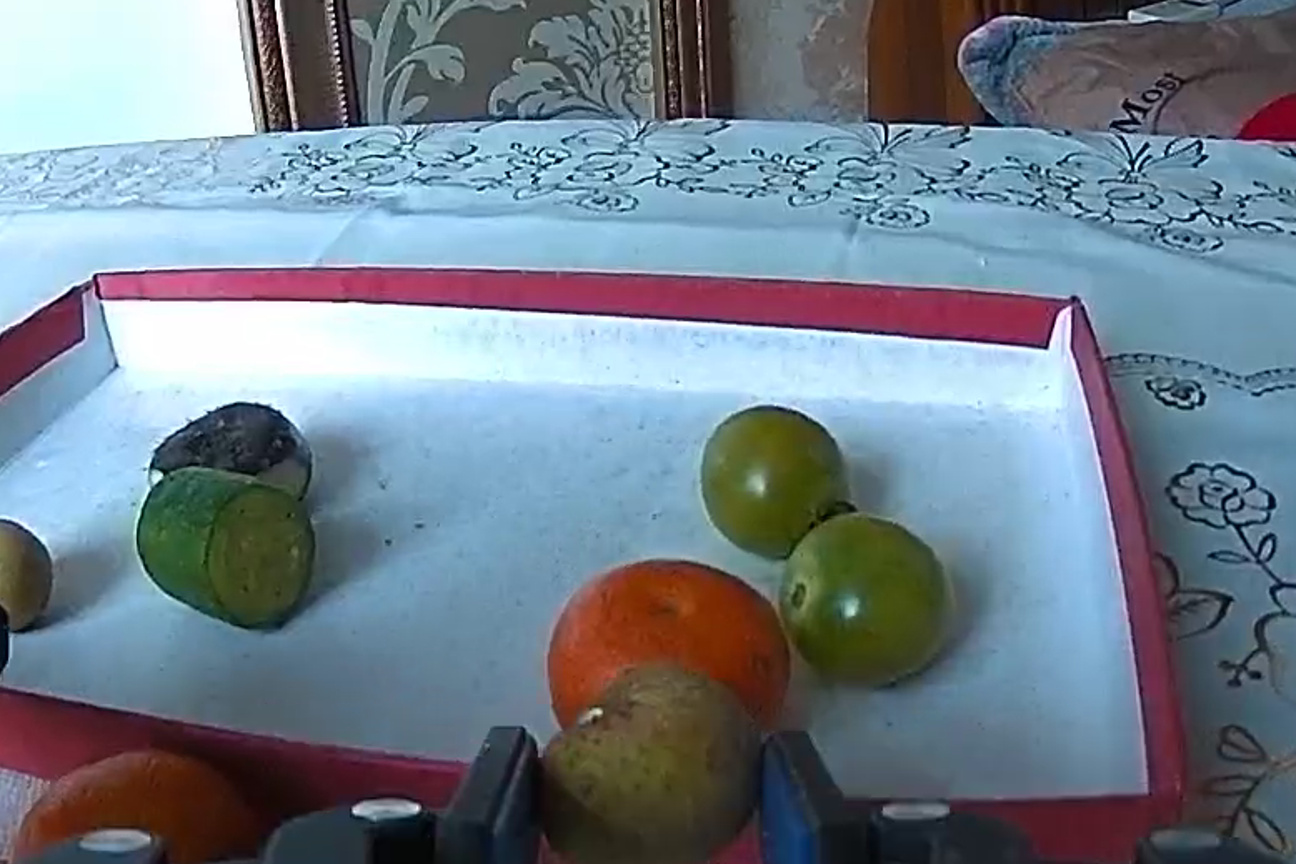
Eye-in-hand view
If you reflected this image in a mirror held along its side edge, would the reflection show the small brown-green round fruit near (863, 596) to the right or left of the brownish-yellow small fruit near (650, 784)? left
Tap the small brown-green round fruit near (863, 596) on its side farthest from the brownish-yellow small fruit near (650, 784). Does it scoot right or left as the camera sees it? left
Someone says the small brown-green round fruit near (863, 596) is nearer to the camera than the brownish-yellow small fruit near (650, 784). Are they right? no
